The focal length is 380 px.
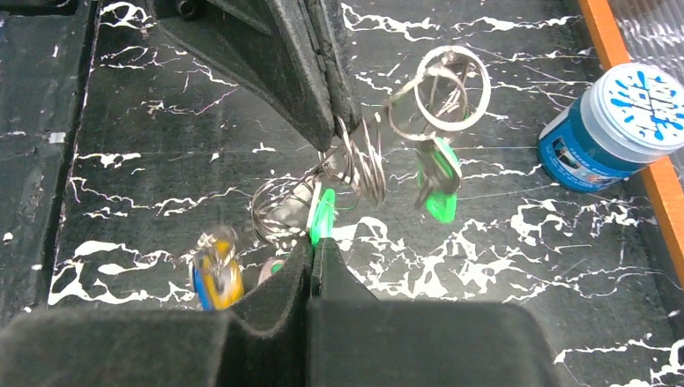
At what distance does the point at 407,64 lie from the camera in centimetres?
32.1

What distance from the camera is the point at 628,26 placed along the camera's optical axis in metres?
0.349

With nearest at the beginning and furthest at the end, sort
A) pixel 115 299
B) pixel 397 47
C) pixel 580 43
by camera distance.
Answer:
pixel 115 299, pixel 397 47, pixel 580 43

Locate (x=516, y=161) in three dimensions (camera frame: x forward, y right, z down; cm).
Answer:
(29.6, 13.4, -2.4)

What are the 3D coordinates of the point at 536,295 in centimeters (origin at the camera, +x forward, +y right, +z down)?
(25.9, 13.2, 6.9)

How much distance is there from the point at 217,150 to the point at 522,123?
9.43 inches

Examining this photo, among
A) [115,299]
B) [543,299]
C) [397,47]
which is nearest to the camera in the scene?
[115,299]

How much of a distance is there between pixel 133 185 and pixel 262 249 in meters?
0.100

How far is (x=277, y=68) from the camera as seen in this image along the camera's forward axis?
0.114 m

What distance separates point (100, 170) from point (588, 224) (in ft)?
1.156

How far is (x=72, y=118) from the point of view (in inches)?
10.86

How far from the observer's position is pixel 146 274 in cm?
23.8

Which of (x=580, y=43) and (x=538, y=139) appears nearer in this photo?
(x=538, y=139)

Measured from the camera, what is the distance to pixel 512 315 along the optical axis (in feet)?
0.110

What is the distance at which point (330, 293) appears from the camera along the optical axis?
8.8 cm

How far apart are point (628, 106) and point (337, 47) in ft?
0.723

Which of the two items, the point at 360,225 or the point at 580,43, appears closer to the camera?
the point at 360,225

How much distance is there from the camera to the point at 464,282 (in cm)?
25.7

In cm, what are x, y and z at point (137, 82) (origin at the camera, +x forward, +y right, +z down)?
(28.9, -15.6, -8.5)

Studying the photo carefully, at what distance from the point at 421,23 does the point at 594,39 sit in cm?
14.7

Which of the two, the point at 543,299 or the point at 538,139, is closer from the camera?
the point at 543,299

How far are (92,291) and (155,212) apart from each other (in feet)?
0.198

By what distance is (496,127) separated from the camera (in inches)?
12.07
